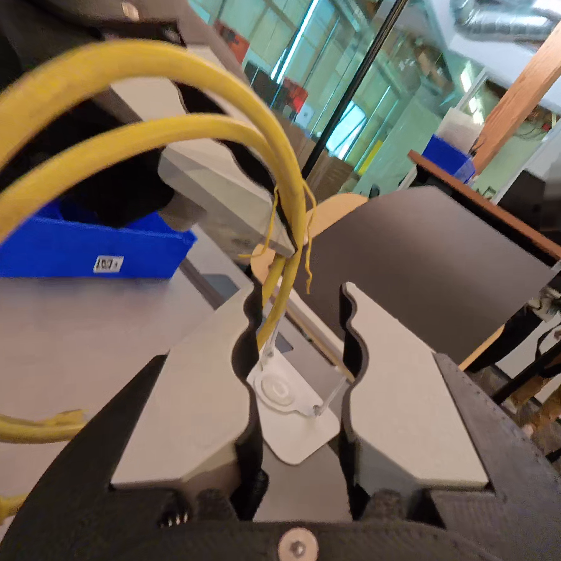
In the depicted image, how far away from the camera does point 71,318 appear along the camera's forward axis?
481 mm

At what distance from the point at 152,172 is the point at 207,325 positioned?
3.26 inches

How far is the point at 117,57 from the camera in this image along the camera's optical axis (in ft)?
0.237

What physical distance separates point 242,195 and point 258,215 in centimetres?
1.1

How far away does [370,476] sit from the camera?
67 millimetres

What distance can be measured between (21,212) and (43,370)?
40.0cm

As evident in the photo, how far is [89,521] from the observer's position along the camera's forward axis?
0.054m

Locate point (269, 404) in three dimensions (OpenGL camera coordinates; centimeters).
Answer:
(-1.4, -19.9, -51.5)

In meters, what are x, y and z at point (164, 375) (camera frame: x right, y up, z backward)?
(-0.029, -0.025, -0.085)

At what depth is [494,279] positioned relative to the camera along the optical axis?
1.621 feet

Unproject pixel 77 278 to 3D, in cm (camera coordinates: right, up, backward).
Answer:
(-31.5, -0.3, -55.5)

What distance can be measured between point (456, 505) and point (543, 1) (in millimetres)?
3516

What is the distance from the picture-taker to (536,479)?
0.183ft

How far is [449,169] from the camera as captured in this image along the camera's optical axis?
5.211 feet

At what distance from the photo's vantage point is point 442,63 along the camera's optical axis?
4419 millimetres

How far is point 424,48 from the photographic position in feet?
14.658
